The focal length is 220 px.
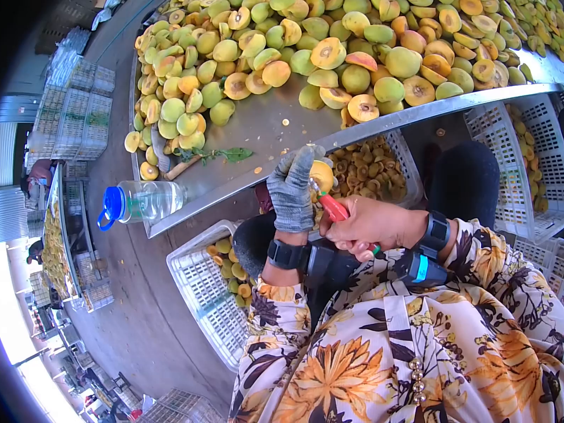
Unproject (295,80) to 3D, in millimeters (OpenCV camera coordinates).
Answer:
(22, -295, 424)

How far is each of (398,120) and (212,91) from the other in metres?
0.385

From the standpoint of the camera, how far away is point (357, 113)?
338 millimetres

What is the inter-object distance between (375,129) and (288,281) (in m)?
0.279

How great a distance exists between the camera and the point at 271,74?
36.3 centimetres

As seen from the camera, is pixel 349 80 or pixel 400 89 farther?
pixel 349 80

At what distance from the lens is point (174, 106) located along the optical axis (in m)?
0.413

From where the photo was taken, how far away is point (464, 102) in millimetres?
250

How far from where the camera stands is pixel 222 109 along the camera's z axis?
0.439 m

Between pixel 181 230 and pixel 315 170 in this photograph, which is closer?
pixel 315 170

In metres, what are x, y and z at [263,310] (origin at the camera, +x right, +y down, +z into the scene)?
(-0.031, 0.143, 0.292)

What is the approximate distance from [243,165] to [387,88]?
12.75 inches

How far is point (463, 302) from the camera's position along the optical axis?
149mm

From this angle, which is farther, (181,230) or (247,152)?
(181,230)

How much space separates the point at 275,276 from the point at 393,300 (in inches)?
6.41

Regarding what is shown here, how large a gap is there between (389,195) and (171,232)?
1055 mm

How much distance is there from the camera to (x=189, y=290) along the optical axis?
0.750 m

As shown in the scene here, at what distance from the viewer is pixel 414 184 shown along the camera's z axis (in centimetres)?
43.3

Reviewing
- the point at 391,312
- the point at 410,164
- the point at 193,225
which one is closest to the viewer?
the point at 391,312

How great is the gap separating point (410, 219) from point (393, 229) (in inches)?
0.95

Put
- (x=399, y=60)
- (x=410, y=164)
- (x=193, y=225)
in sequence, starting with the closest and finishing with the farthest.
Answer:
1. (x=399, y=60)
2. (x=410, y=164)
3. (x=193, y=225)

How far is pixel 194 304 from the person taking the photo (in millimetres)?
736

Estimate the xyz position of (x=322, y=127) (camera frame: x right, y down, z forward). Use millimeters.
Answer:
(75, -166, 398)
